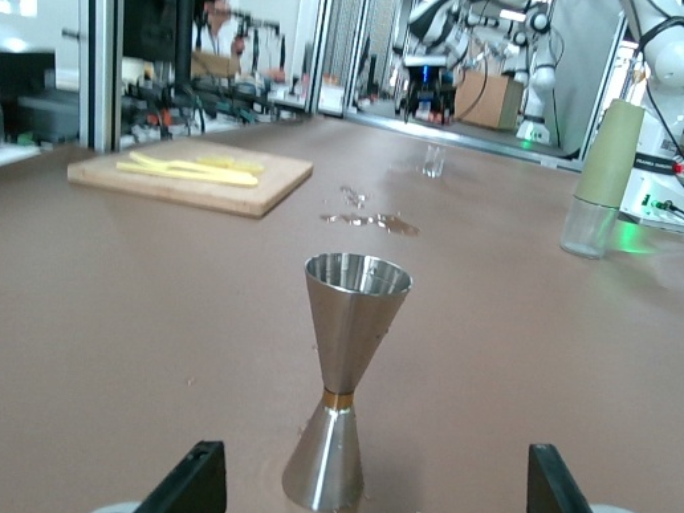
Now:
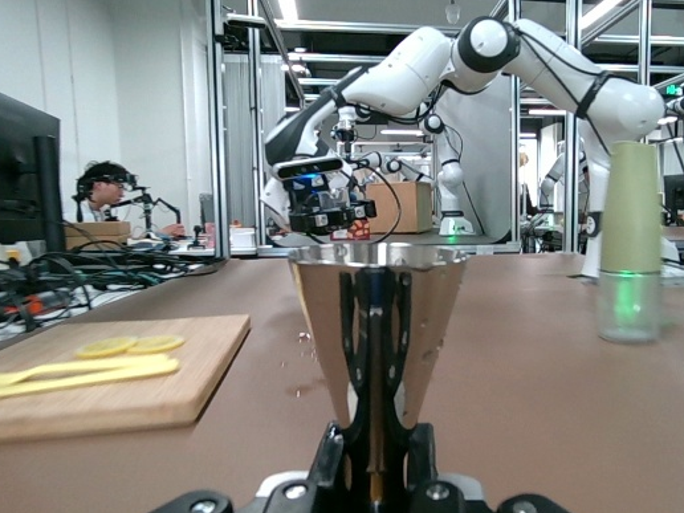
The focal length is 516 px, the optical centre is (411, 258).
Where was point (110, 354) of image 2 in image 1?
[217, 165]
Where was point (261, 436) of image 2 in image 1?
[297, 233]
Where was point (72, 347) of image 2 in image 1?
[194, 155]
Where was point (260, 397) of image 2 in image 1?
[303, 215]
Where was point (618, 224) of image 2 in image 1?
[594, 163]
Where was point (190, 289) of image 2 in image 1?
[277, 133]
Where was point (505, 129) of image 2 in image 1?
[606, 45]
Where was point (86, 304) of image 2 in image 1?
[201, 125]
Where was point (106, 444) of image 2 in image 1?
[212, 214]
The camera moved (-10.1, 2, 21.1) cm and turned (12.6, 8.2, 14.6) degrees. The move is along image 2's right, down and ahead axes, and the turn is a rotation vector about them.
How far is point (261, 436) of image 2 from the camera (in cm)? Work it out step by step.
Match in image 1: (297, 233)
Lens distortion: small
Corrected for the turn = (297, 233) rotated by (-12.6, -8.2, -14.6) degrees = (226, 389)
Shift in y = 389 - 436 = -47 px
Pixels from centre = 389 - 258 = 131 px
Depth = (focal length · move down - pixels from centre · move ahead) / shift = (516 · 2 - 131 · 21.1) / (-47) = (1032 - 2764.1) / (-47) = -1732.1 / (-47) = 36.9 cm
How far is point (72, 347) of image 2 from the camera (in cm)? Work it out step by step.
Match in image 1: (194, 155)
Lens distortion: small
Corrected for the turn = (194, 155) rotated by (-12.6, -8.2, -14.6) degrees = (98, 337)
Shift in x = 98 - 72 = 26 px
Pixels from centre = 98 - 411 = -313 px
Depth = (focal length · move right - pixels from centre · move ahead) / shift = (516 · (-10.1) - (-313) · 21.1) / 26 = (-5211.6 - (-6604.3)) / 26 = 1392.7 / 26 = 53.6 cm
